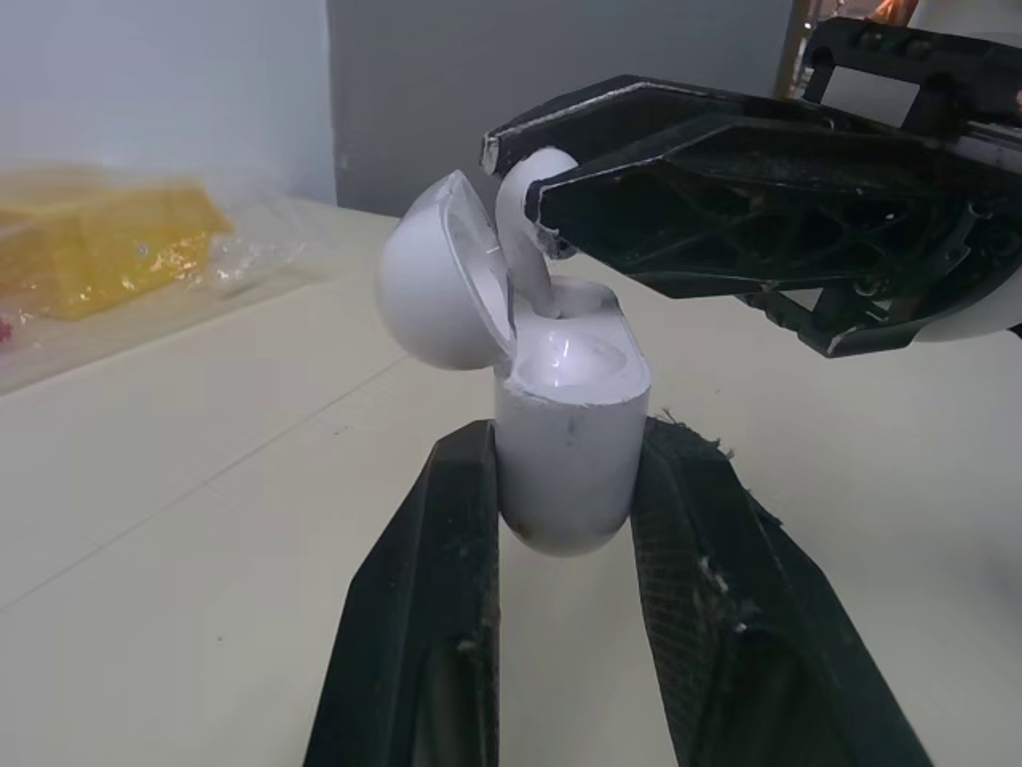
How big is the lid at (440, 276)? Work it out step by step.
Physical size ≈ 2.2 cm
Endpoints: (408, 212), (485, 366)
Size in the image = √((485 − 408)² + (366 − 212)²) = 172 px
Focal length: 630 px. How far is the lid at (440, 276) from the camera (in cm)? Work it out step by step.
Depth = focal length × physical size / size in the image = 630 × 2.2 / 172 = 8.1 cm
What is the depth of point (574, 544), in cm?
8.6
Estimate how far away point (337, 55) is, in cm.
80.1
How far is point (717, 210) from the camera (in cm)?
8.7
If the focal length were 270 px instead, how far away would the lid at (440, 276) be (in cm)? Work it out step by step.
Depth = focal length × physical size / size in the image = 270 × 2.2 / 172 = 3.5 cm
